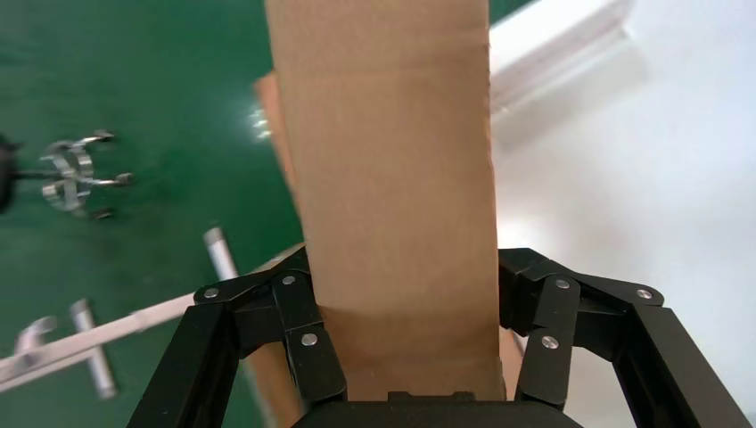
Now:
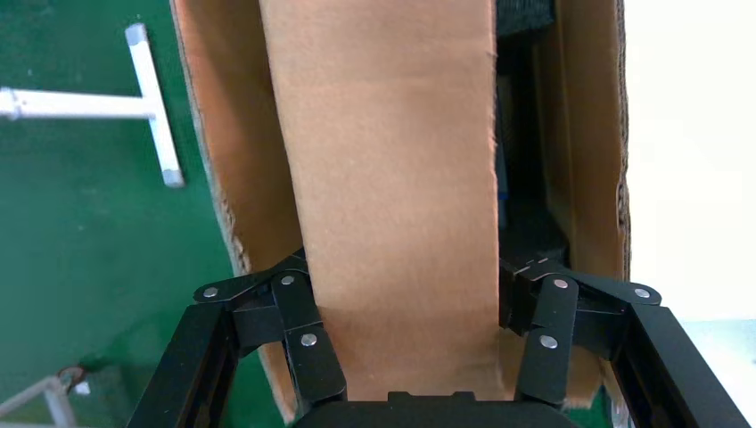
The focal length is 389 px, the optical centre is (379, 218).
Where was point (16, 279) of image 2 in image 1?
out of view
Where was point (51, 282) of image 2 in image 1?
out of view
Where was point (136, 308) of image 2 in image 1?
out of view
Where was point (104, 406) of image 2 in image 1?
out of view
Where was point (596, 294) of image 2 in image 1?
on the gripper
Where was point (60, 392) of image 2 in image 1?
out of view
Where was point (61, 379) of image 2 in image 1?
out of view
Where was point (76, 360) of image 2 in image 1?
out of view
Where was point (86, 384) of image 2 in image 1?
out of view
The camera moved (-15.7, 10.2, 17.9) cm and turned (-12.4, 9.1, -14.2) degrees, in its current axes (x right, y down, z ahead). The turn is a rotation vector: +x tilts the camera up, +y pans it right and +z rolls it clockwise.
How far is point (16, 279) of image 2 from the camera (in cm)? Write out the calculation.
Same point in image 1: out of view, so can't triangulate
Estimated depth ~ 160.7 cm
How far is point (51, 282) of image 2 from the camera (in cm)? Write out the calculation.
Same point in image 1: out of view, so can't triangulate
Estimated depth ~ 157.0 cm
